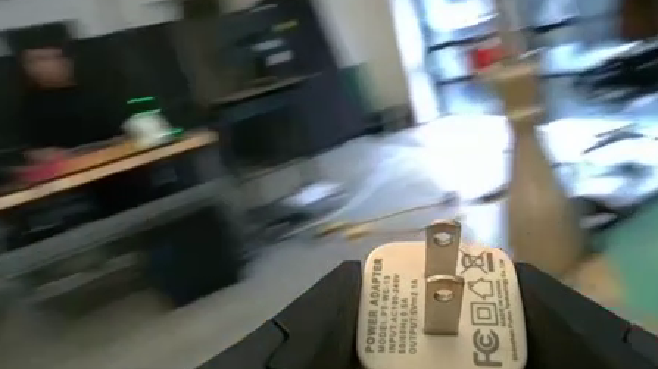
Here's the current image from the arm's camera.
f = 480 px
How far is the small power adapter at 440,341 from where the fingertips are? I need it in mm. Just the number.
25
